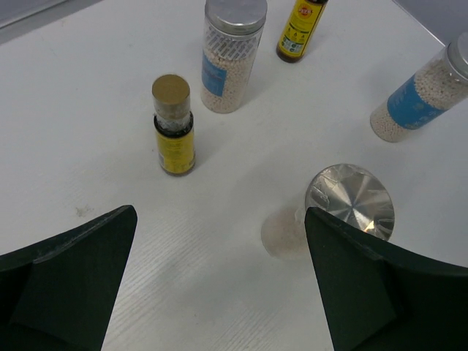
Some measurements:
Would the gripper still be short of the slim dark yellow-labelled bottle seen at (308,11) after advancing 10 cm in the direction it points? yes
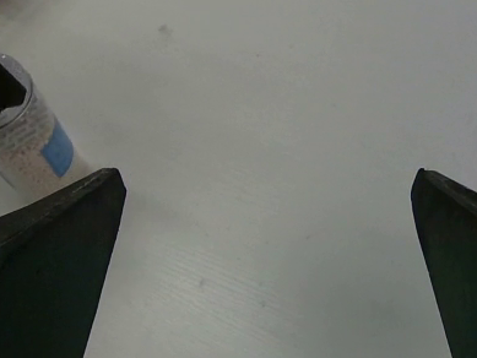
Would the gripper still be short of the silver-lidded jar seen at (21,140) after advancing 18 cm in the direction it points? no
